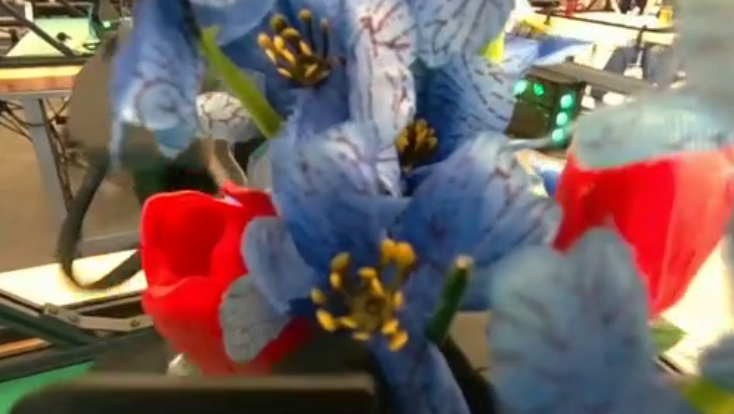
Q1. From the camera, how far is the spot at pixel (50, 53) in cm?
A1. 163.2 centimeters.

Q2. The spot at pixel (468, 374) and the spot at pixel (59, 340): which is further from the camera?
A2. The spot at pixel (59, 340).

Q3. In this image, which is closer: the spot at pixel (112, 207) or the spot at pixel (454, 55)?
A3. The spot at pixel (454, 55).

Q4. the depth at the spot at pixel (124, 222) in cm?
A4. 201.1 centimeters.

Q5. Give the depth of the spot at pixel (102, 135) relative to the camera. (in cm)
A5. 20.0 centimeters.

